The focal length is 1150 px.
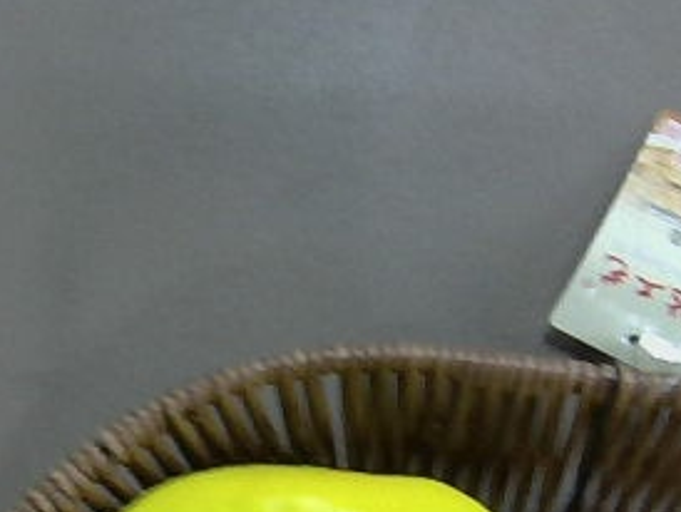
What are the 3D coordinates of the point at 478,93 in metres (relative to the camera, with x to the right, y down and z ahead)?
(0.038, -0.046, 0.340)

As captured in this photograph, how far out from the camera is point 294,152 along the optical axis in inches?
13.07

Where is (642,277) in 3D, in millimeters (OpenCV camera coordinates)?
(78, 6, 315)

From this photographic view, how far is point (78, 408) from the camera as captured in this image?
1.008 ft

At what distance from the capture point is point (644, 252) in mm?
318

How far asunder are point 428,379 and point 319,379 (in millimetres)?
25

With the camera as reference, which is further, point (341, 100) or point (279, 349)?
point (341, 100)

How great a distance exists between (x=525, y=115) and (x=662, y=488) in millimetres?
112

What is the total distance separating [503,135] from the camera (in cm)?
33.7

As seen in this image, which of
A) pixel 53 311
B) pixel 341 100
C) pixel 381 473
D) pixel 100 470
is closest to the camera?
pixel 100 470

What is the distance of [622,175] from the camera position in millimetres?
334

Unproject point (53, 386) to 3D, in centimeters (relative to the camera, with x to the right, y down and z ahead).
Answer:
(-7.9, 3.6, 30.9)

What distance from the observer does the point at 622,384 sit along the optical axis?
269 mm

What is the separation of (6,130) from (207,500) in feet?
0.462

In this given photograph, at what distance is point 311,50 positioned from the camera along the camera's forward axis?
0.341 m

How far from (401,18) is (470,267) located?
7.7cm

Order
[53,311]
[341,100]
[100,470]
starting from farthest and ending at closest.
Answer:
[341,100] → [53,311] → [100,470]

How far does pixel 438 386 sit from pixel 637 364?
0.069 m

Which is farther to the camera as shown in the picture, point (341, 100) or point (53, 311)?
point (341, 100)

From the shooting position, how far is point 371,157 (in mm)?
333

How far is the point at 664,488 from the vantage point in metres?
0.286
